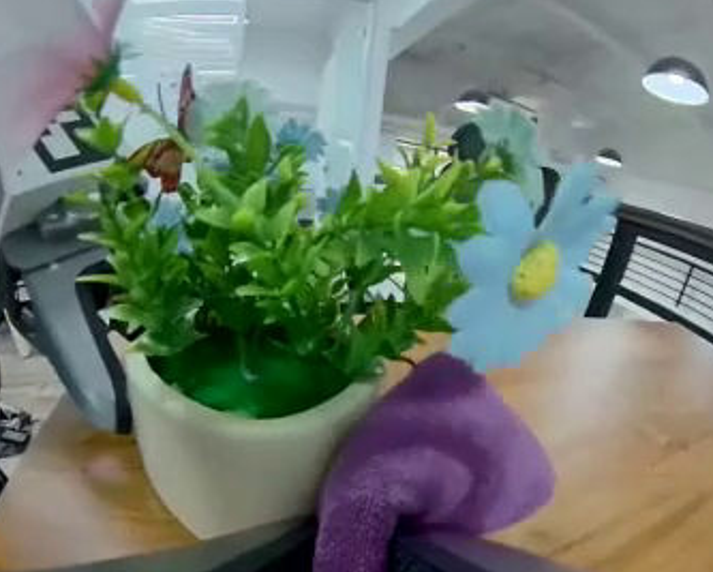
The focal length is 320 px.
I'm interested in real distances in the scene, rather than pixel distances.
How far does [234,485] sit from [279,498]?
1.7 centimetres

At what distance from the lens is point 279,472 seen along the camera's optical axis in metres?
0.09

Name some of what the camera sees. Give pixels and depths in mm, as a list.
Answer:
- purple cloth (375, 551): 69 mm

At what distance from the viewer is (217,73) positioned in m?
2.17

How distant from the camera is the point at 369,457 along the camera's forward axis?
0.09 m

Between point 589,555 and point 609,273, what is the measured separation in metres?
1.00

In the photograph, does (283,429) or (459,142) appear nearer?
(283,429)

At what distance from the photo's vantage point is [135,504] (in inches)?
4.57

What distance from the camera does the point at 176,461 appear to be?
0.10 meters

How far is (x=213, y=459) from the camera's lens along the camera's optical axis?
8.9 cm

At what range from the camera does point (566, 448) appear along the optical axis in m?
0.18

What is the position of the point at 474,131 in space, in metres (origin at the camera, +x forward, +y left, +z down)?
(1.023, -0.378, -0.515)

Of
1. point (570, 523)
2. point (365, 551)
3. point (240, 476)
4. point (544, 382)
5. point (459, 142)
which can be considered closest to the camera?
point (365, 551)

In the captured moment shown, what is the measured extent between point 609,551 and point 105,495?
26.9 cm

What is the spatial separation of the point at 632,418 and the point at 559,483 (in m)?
0.14

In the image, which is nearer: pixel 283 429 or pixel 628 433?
pixel 283 429

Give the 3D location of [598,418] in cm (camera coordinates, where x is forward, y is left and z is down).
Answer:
(21.8, -20.6, 10.2)

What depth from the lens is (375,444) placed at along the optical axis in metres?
0.09
